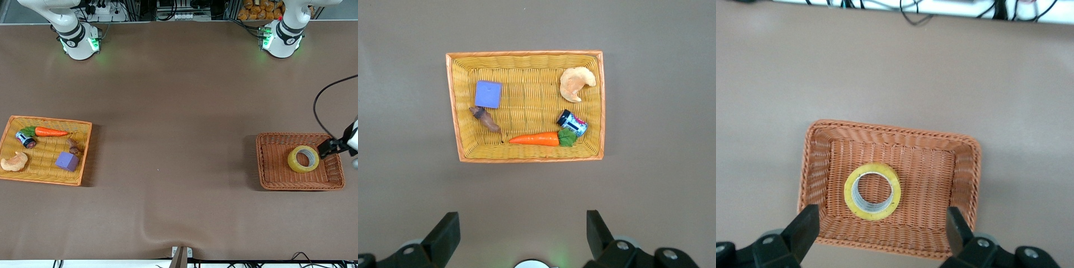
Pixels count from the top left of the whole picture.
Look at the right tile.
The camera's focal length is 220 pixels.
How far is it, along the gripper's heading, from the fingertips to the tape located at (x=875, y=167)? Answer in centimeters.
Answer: 26.9 centimeters
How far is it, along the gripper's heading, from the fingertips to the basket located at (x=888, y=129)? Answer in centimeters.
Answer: 26.3 centimeters
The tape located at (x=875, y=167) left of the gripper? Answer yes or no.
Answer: yes
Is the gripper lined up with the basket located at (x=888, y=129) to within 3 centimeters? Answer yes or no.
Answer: no
